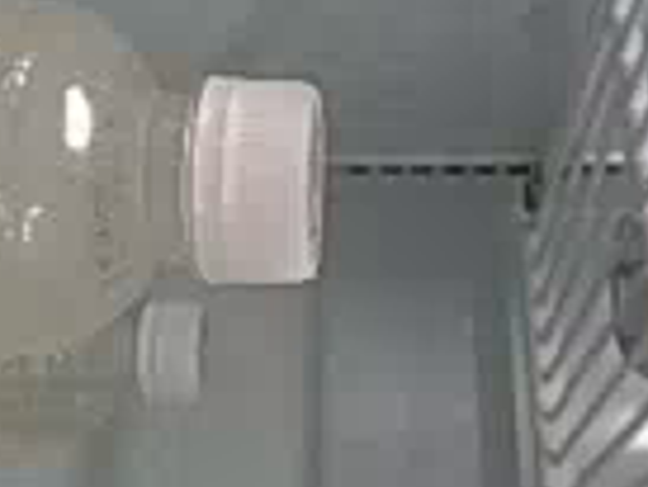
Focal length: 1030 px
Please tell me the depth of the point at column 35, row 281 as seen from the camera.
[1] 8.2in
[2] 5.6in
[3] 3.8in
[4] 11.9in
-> 2
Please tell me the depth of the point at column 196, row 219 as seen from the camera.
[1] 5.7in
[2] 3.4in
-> 1
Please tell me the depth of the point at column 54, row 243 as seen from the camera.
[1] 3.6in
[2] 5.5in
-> 2
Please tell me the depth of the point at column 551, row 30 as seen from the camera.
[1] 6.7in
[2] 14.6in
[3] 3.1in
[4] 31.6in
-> 2
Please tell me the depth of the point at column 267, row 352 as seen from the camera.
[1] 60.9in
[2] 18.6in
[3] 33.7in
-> 2
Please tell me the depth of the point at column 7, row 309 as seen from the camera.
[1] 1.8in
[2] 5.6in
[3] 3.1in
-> 2
